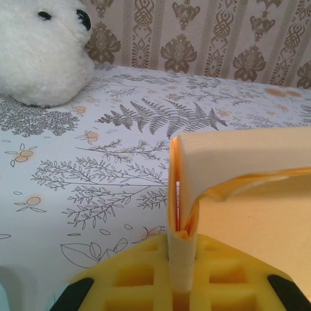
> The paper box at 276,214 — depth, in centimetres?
9 centimetres
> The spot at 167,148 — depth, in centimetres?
26 centimetres
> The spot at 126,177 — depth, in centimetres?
21 centimetres
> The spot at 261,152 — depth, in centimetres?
6 centimetres
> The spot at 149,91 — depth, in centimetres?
37 centimetres
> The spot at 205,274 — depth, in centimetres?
6 centimetres
